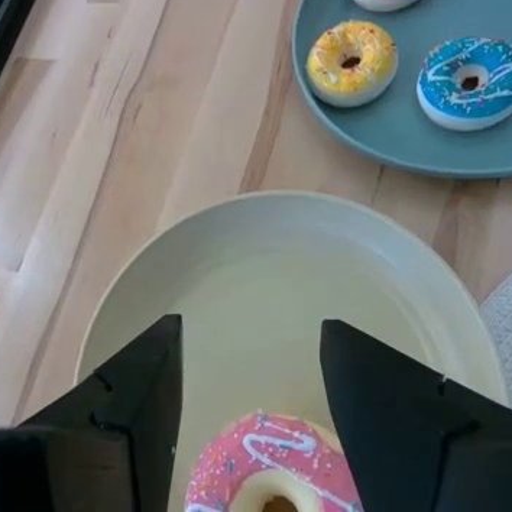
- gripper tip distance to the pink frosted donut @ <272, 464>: 0.105 m
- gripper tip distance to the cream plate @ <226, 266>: 0.143 m
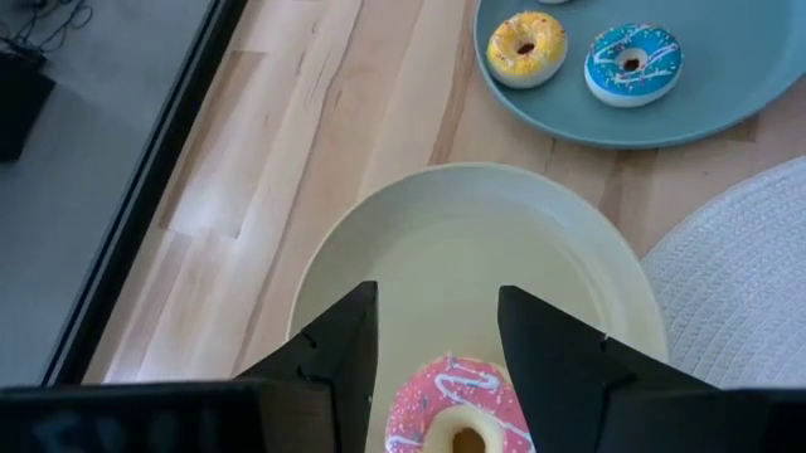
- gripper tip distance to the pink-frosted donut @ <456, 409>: 0.104 m
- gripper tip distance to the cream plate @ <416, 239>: 0.142 m
